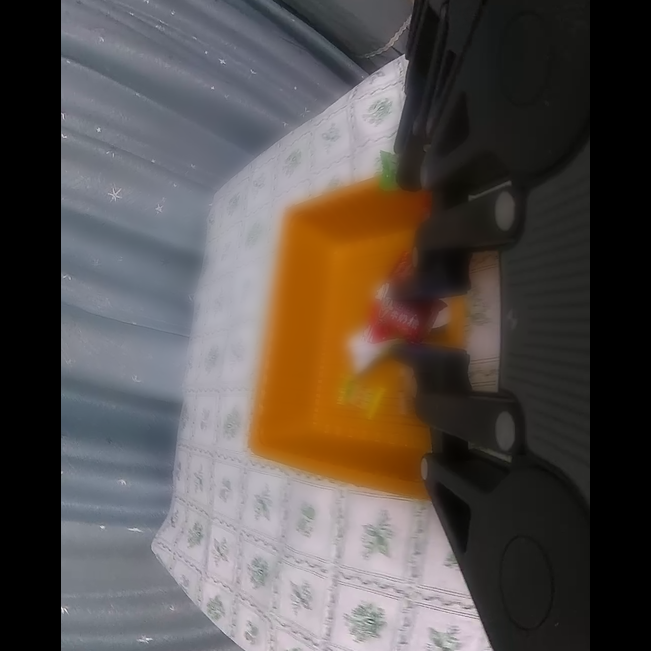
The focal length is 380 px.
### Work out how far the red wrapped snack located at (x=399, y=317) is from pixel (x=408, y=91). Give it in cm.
That's roughly 13.4 cm.

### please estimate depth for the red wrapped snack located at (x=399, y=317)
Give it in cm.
It's 15.4 cm away.

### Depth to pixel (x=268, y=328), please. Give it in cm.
It's roughly 38.6 cm from the lens.

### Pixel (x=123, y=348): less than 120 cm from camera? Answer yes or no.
Yes.

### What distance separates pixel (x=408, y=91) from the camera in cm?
Around 18.2 cm.

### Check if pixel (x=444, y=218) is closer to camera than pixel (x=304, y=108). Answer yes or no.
Yes.

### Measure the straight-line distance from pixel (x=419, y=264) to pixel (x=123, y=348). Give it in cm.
Around 63.2 cm.

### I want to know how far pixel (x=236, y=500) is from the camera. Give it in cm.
Pixel (x=236, y=500) sits about 46.3 cm away.

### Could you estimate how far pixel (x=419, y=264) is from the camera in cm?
It's 10.5 cm away.

